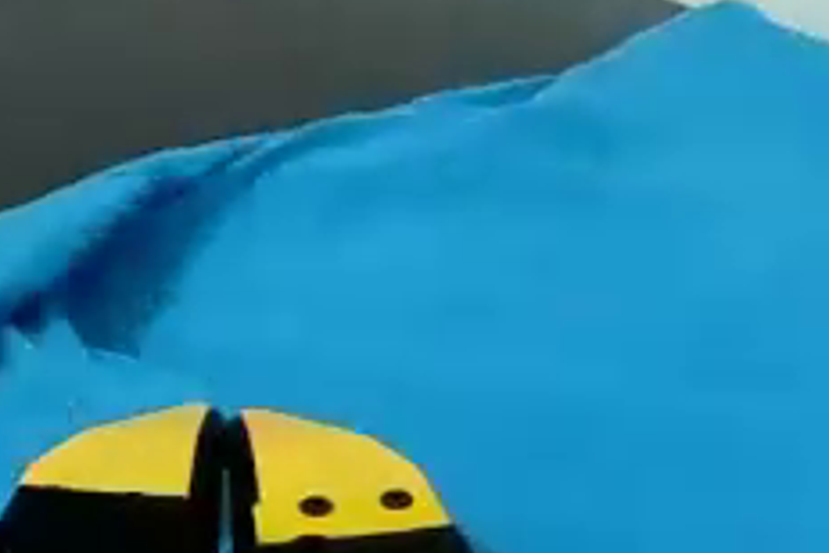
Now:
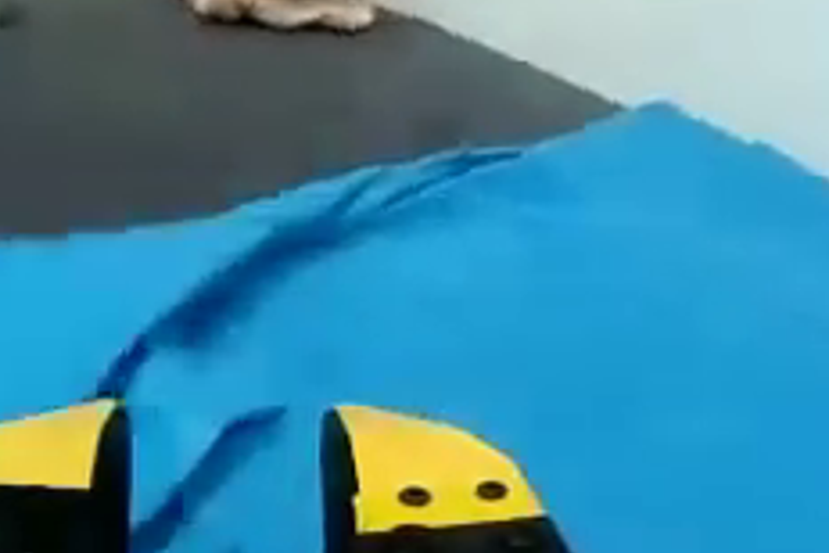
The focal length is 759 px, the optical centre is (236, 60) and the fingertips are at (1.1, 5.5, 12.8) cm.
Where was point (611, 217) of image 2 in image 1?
[631, 147]
